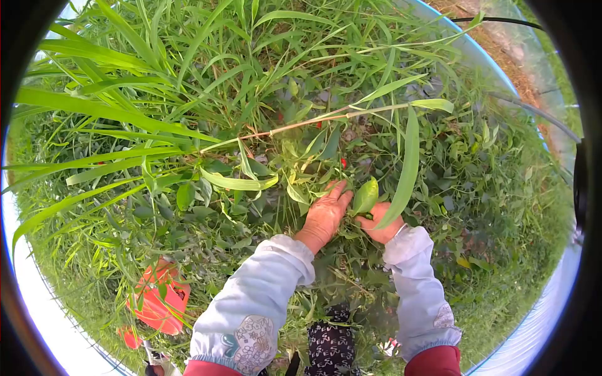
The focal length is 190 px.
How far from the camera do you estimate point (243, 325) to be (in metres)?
0.18

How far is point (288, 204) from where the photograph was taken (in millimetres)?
484

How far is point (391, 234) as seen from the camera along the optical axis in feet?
1.02

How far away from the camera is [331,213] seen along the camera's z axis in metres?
0.37

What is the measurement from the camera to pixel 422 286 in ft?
0.79

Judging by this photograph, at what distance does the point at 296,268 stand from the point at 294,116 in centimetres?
28.1

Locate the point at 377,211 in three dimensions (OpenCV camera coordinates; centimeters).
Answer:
(15.5, 4.7, 33.8)

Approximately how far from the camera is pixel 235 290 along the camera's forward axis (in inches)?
9.41

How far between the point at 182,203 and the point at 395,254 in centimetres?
35.5

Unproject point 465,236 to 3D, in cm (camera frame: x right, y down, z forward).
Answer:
(98.3, 28.9, 75.6)

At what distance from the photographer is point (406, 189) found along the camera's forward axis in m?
0.13

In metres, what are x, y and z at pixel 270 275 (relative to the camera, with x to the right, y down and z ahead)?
(-0.040, 0.143, 0.284)

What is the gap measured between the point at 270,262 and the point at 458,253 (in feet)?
1.87

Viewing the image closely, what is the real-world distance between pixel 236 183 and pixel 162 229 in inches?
12.52

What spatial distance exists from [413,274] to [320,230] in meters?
0.20

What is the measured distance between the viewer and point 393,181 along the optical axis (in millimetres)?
525

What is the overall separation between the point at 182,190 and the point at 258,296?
0.19 metres

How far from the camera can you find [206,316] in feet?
0.66
